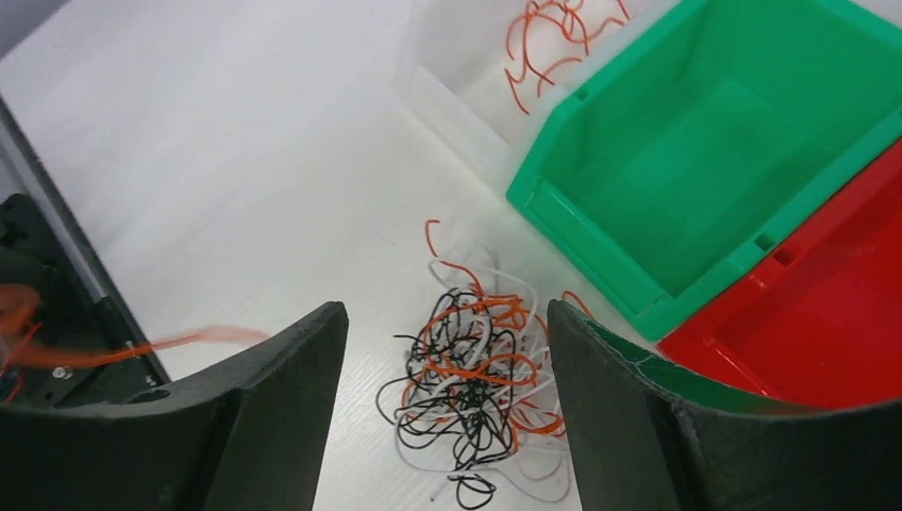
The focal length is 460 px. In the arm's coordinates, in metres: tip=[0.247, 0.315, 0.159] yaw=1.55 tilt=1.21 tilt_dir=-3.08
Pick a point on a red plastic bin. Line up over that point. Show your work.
Red plastic bin: pixel (794, 338)
Spot straight below the gripper: (493, 356)
Offset right in the image ≈ 0.169 m
Offset up in the image ≈ 0.008 m
Image right, in the arm's axes = (cos(yaw), sin(yaw)) = (cos(1.55), sin(1.55)) = (0.021, 1.000)
Image up, in the arm's axes = (-sin(yaw), cos(yaw)) = (-1.000, 0.021)
Move = offset right × image right + offset up × image up = 0.169 × (0.021, 1.000) + 0.008 × (-1.000, 0.021) = (-0.004, 0.169) m
Target = tip + move = (0.247, 0.315) + (-0.004, 0.169) = (0.243, 0.484) m
Length of the move = √((-0.004)² + 0.169²) = 0.169 m
Already lined up (within 0.02 m)? 0.169 ≥ 0.02, so no
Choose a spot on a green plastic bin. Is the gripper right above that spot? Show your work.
Green plastic bin: pixel (712, 135)
Spot straight below the gripper: (493, 356)
Offset right in the image ≈ 0.147 m
Offset up in the image ≈ 0.138 m
Image right, in the arm's axes = (cos(yaw), sin(yaw)) = (cos(1.55), sin(1.55)) = (0.021, 1.000)
Image up, in the arm's axes = (-sin(yaw), cos(yaw)) = (-1.000, 0.021)
Move = offset right × image right + offset up × image up = 0.147 × (0.021, 1.000) + 0.138 × (-1.000, 0.021) = (-0.135, 0.150) m
Target = tip + move = (0.247, 0.315) + (-0.135, 0.150) = (0.112, 0.465) m
Length of the move = √((-0.135)² + 0.150²) = 0.202 m
Lined up (within 0.02 m)? 0.202 ≥ 0.02, so no
